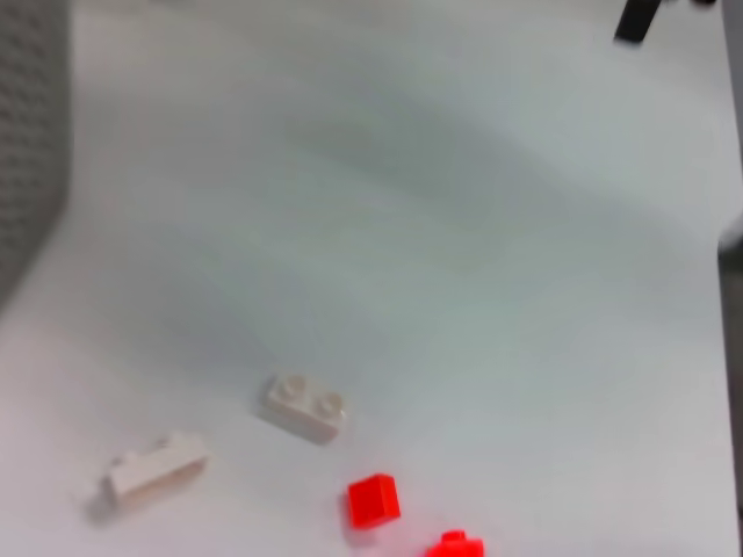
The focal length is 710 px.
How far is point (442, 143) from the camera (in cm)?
40.1
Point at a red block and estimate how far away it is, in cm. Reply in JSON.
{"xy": [374, 500], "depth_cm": 26.0}
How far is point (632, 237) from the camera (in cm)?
39.9
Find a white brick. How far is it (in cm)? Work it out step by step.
Location: (304, 406)
Edge pixels: (262, 388), (341, 425)
Span in pixels = √((341 - 262)² + (425 - 388)²) = 87 px
True span ≈ 3.6 cm
Depth = focal length · true span / span in pixels = 710 · 3.6 / 87 = 29.4 cm
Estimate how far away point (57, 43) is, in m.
0.226
